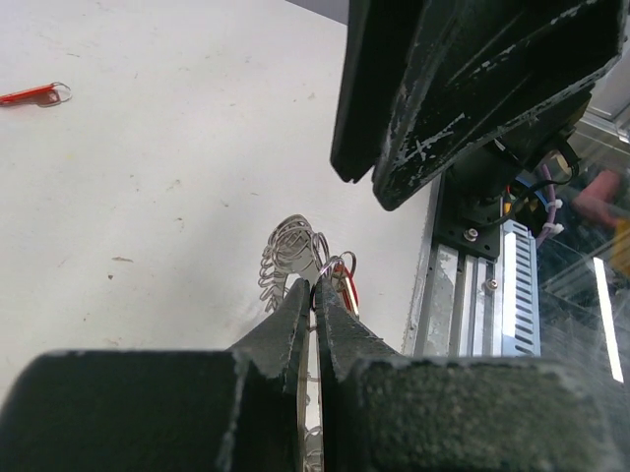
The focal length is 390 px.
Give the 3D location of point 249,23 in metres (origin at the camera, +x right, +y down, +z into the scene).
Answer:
(-0.091, -0.298, 0.526)

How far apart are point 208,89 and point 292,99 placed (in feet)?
0.318

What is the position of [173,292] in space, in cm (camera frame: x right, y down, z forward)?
(-10.8, 4.0, 29.5)

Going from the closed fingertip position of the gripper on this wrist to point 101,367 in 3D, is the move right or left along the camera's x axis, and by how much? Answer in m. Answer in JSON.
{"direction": "left", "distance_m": 0.019}

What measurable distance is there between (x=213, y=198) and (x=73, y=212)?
11.2 centimetres

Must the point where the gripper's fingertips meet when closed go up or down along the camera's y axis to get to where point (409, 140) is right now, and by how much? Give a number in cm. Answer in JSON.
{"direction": "up", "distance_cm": 4.6}

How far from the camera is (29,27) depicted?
416 mm

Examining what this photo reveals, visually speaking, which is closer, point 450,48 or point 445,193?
point 450,48

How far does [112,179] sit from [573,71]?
0.339 m

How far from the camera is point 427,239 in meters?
0.389

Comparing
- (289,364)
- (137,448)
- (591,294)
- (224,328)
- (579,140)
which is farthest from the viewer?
(579,140)

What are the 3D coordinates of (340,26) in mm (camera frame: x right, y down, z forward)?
(37, -324, 579)

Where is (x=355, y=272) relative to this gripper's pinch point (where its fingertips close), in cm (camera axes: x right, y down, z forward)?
(3.6, 1.1, 19.6)

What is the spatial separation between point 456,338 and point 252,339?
0.290 metres

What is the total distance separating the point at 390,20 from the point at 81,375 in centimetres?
12.0

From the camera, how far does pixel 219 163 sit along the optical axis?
0.375 meters

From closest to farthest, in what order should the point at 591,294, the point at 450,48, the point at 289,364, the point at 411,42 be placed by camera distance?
the point at 289,364
the point at 450,48
the point at 411,42
the point at 591,294

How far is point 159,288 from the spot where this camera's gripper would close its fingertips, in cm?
18.7

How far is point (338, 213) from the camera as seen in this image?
0.377m

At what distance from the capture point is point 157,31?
0.467 metres

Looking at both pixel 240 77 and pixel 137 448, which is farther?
pixel 240 77

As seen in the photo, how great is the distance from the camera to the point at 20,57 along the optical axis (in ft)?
1.279

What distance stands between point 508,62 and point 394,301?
9.92 inches

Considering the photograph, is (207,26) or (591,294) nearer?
(591,294)

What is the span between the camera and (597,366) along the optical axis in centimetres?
35.3

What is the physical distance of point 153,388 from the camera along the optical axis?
33 millimetres

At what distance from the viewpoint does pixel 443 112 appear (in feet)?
0.356
